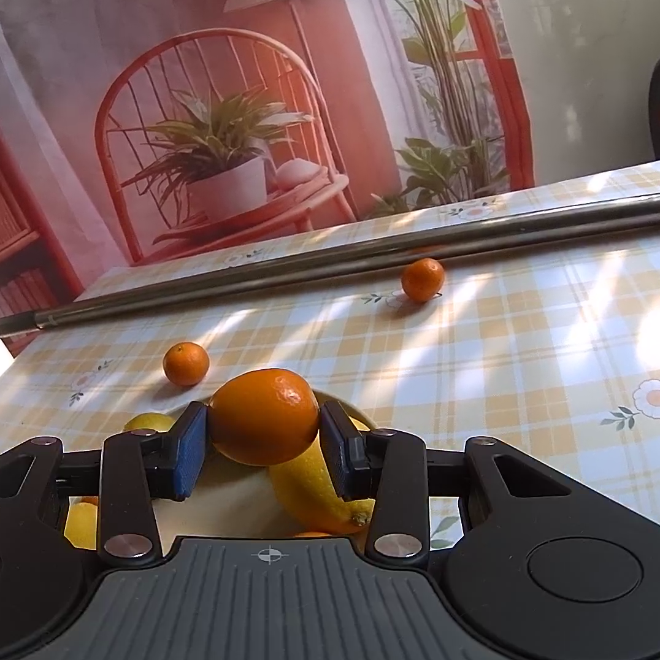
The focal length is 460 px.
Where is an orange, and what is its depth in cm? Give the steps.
Location: (262, 416)
Edge pixels: (263, 369), (263, 465)
Size in the image = 465 - 369 = 96 px
True size ≈ 3.0 cm
Depth = focal length × true size / size in the image = 460 × 3.0 / 96 = 14.4 cm
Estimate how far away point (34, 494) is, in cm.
6.8
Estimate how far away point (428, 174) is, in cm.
88.1
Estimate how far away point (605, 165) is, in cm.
111.3
